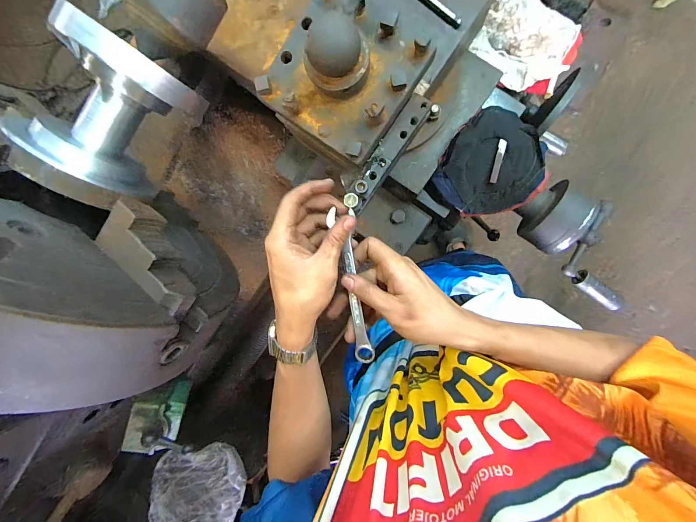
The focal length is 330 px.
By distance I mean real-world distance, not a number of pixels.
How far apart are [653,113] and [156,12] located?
1.591m

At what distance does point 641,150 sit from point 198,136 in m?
1.532

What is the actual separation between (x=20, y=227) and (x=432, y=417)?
451mm

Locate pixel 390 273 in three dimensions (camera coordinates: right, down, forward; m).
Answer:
(0.040, 0.012, 0.310)

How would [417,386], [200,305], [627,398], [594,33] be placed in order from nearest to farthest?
[627,398] → [417,386] → [200,305] → [594,33]

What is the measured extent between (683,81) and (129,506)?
2091 mm

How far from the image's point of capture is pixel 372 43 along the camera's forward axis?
1.083 feet

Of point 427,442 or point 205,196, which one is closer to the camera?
point 427,442

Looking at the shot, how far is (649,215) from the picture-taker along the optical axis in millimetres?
1284

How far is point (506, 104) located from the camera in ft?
1.713

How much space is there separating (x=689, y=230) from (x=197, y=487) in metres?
1.793

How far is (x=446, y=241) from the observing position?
1310 millimetres

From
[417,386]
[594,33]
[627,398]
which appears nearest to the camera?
[627,398]

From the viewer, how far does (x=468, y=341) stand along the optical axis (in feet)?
1.023

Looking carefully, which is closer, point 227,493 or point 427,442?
point 427,442

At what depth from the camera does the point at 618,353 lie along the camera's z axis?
331 millimetres

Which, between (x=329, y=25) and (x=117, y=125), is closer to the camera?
(x=329, y=25)

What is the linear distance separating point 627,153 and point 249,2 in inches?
56.60

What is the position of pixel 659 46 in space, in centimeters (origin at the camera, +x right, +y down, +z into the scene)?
(113.1, -77.9, 119.8)

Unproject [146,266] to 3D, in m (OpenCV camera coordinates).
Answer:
(-0.223, 0.007, 0.367)

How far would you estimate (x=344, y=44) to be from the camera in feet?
0.940

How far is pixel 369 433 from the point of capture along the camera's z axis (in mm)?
353

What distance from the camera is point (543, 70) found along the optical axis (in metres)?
0.508
